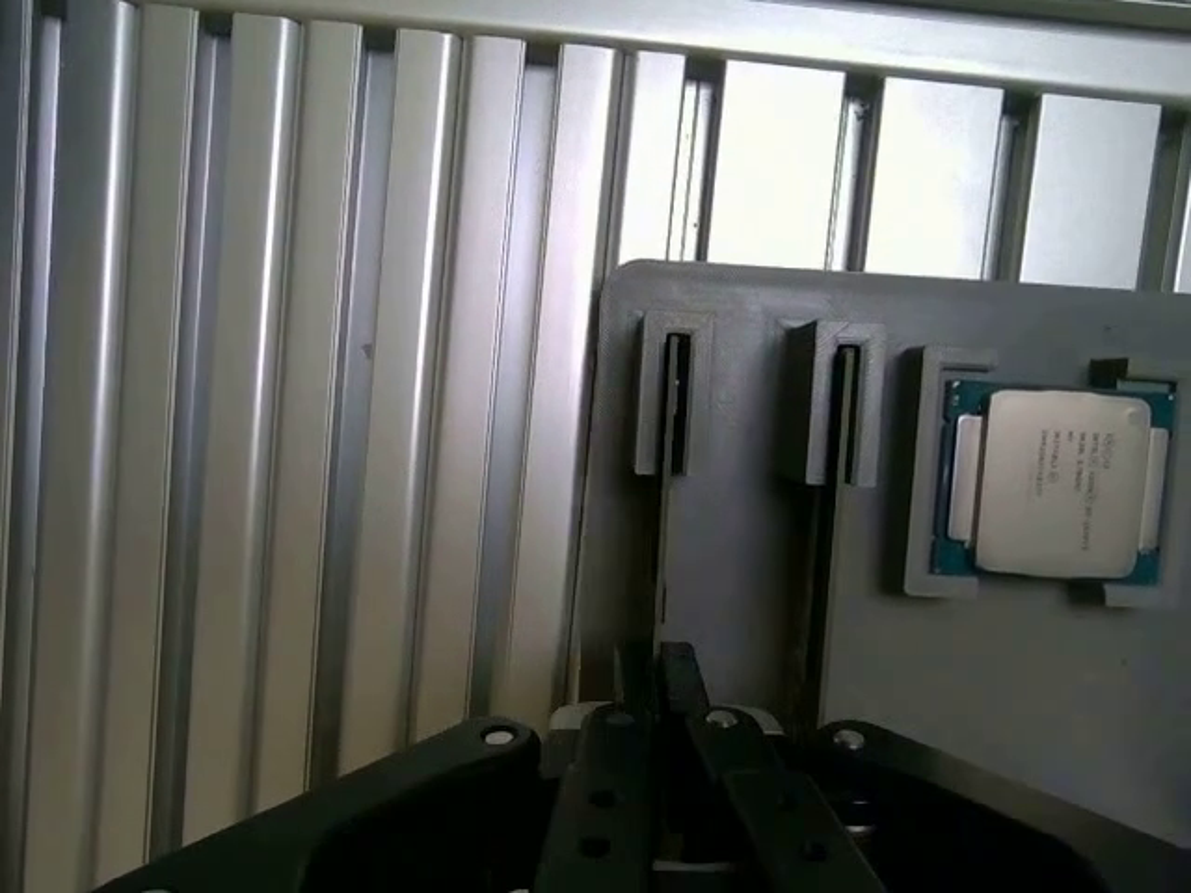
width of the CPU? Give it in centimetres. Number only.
5.2
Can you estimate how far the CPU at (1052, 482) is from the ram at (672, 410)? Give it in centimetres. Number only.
8.9
